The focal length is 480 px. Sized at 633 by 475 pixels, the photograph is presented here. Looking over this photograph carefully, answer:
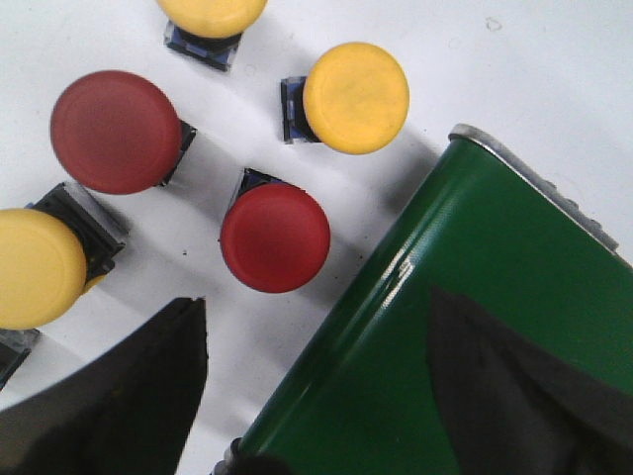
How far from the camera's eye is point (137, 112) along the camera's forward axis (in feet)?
0.501

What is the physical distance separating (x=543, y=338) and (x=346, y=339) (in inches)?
3.27

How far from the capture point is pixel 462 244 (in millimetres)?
187

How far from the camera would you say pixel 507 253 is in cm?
19.1

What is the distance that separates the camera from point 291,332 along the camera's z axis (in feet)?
0.820

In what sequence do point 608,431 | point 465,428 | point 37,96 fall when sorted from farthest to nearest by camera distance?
1. point 37,96
2. point 465,428
3. point 608,431

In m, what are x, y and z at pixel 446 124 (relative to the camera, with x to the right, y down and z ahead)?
(0.067, -0.048, 0.253)

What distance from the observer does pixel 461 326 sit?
0.107m

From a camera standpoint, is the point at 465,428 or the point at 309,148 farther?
the point at 309,148

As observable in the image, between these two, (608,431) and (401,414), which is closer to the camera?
(608,431)

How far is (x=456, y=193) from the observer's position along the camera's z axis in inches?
7.28

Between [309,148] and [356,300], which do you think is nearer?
[356,300]

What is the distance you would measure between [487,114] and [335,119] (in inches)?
4.88

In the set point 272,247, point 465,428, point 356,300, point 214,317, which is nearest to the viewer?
point 465,428

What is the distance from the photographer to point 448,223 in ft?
0.608

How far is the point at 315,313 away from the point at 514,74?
0.164 m

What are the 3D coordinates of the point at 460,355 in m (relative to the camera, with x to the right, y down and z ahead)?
(0.031, 0.031, 0.107)

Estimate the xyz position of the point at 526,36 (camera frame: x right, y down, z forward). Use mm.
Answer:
(110, -94, 257)

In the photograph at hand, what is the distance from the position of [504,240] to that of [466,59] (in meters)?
0.109

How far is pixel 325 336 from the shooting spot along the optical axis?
0.189m

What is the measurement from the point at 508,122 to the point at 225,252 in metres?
0.176

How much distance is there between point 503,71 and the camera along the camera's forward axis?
0.842 ft

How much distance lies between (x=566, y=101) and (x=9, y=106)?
0.275 meters
